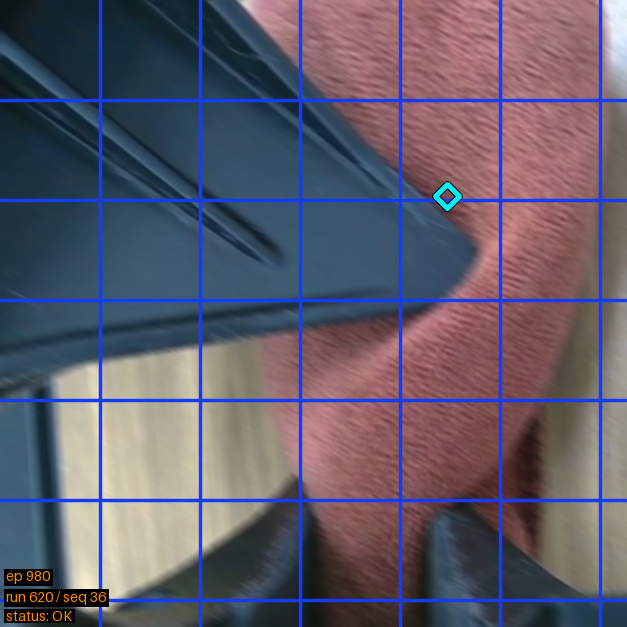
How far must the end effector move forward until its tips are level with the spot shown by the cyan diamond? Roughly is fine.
approx. 1 centimetre
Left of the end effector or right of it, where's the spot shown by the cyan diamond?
right
